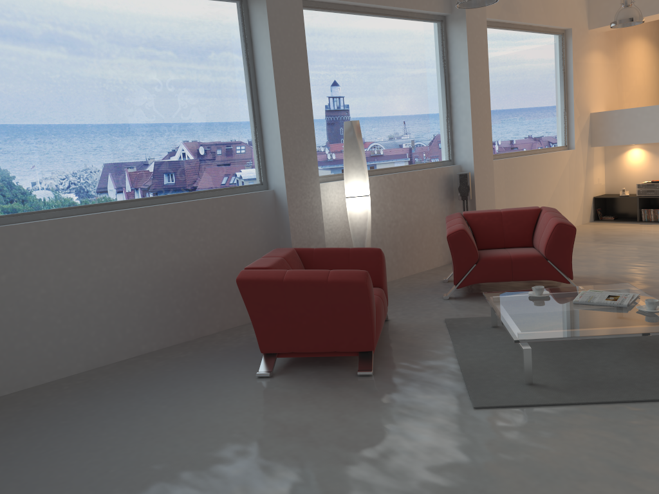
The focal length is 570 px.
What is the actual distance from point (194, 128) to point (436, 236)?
3.27 meters

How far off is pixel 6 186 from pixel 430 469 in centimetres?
350

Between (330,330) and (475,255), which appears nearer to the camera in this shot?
(330,330)

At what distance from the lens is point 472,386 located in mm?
3468

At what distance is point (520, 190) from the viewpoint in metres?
7.98

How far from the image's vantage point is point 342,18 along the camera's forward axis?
19.6ft

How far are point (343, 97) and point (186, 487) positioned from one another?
14.4ft

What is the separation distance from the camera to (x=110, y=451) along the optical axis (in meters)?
3.11

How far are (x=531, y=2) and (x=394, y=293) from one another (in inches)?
189

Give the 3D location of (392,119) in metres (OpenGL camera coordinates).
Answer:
(0.72, 1.46, -6.52)

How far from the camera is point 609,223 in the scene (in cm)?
897

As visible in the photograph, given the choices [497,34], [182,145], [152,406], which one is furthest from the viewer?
[497,34]

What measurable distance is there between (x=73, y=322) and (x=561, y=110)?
7549 millimetres

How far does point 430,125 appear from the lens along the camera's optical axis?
22.7 feet

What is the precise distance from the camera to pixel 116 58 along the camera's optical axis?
179 inches

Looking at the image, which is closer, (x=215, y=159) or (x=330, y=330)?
(x=330, y=330)

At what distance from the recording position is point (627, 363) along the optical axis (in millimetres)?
3603

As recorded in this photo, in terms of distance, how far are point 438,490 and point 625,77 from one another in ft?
30.9

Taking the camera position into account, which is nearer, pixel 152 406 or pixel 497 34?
pixel 152 406

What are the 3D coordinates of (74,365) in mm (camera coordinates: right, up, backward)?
(-1962, -908, -4387)

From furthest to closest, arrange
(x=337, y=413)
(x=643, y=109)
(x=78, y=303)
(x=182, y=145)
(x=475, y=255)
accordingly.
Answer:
1. (x=643, y=109)
2. (x=475, y=255)
3. (x=182, y=145)
4. (x=78, y=303)
5. (x=337, y=413)

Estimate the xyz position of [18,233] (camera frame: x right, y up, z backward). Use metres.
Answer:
(-2.22, 0.10, -4.09)

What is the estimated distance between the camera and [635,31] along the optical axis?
9843 millimetres
